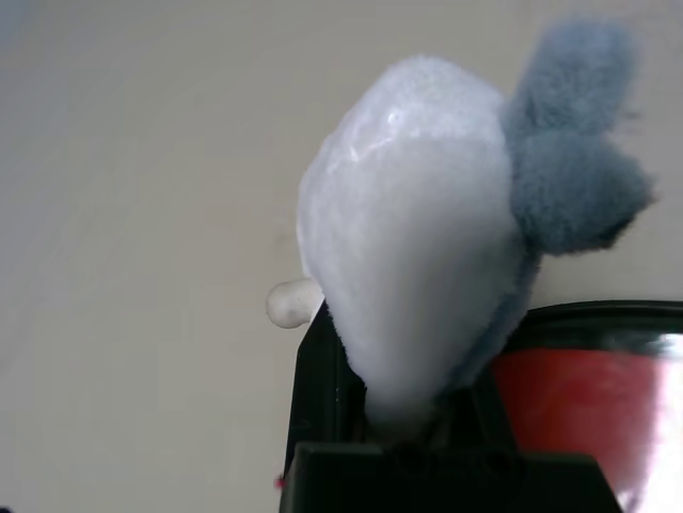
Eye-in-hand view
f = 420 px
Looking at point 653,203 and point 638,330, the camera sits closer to point 638,330.
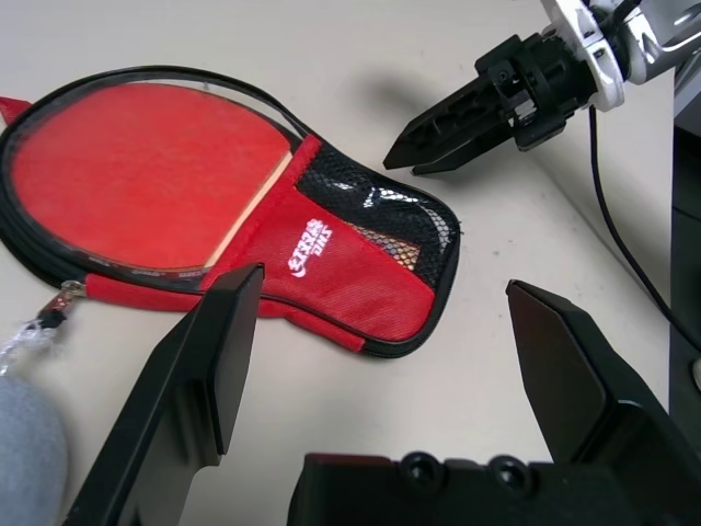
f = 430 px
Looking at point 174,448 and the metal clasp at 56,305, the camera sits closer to point 174,448.
